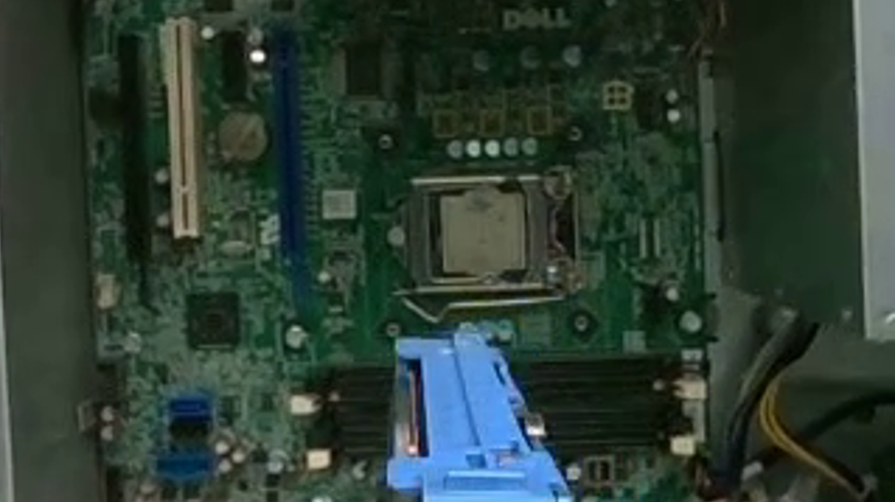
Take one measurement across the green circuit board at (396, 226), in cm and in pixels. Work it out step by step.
True span: about 24.3 cm
Opposite edges: (93, 234), (702, 218)
Apparent span = sqrt((702 - 93)^2 + (234 - 218)^2) = 609 px
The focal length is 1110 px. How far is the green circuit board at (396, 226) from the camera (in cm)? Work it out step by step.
Depth = focal length * true span / apparent span = 1110 * 24.3 / 609 = 44.3 cm
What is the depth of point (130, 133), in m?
0.44
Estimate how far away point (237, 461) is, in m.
0.43
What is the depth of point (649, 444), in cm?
43.9
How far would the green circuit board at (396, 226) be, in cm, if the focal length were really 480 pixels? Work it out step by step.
Depth = focal length * true span / apparent span = 480 * 24.3 / 609 = 19.2 cm
